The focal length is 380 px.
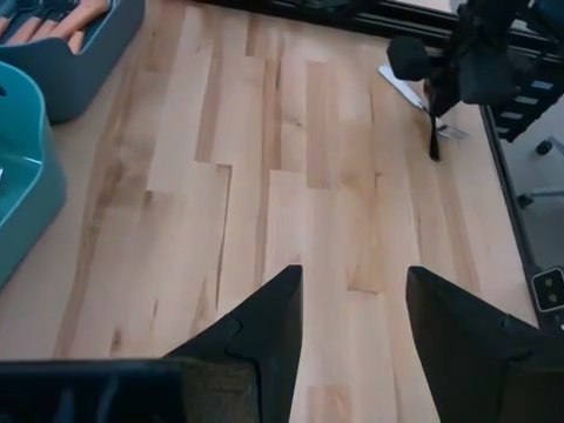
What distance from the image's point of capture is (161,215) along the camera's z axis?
1.351 ft

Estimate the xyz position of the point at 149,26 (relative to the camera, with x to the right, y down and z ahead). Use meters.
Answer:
(-0.177, -0.250, 0.534)

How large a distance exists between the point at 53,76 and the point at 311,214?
0.288 metres

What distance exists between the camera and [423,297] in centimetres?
8.8

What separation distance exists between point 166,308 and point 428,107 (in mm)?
421

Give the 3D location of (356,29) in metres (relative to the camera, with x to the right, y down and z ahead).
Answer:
(0.119, -0.288, 0.594)

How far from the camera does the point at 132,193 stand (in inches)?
16.50

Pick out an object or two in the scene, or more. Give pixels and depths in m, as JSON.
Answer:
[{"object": "black strip", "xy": [434, 139], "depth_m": 0.509}]

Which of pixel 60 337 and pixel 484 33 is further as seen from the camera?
pixel 484 33

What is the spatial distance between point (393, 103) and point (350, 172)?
146 millimetres

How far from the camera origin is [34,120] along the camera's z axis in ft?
1.184

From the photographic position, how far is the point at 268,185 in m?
0.446

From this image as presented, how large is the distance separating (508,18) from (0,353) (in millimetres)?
580

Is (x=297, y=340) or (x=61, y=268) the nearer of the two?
(x=297, y=340)

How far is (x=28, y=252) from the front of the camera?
1.236 feet

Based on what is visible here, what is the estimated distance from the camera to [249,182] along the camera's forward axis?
0.445 meters

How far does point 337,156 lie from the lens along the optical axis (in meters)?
0.479

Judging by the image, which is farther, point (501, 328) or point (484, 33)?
point (484, 33)
